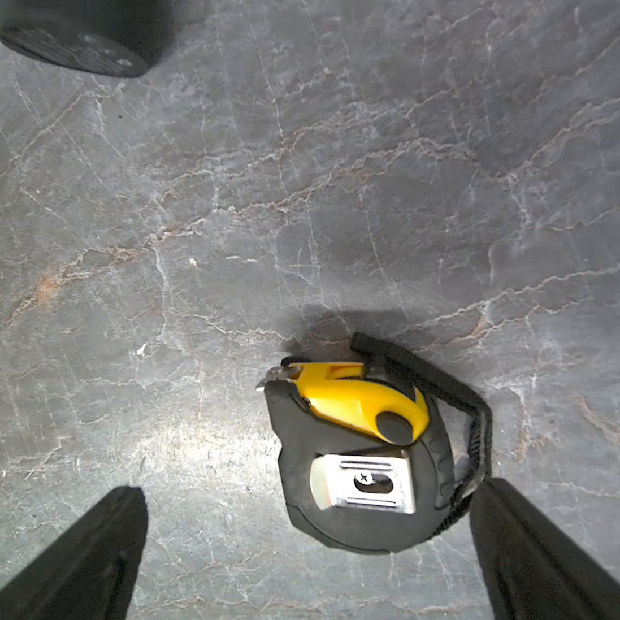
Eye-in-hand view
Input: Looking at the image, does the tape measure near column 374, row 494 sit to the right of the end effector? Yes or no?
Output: yes
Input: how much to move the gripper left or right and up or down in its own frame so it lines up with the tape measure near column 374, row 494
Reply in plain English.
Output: It's 2.2 centimetres right and 2.5 centimetres down.
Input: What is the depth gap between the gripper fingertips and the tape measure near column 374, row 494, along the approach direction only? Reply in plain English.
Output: I'd say 2.6 centimetres.
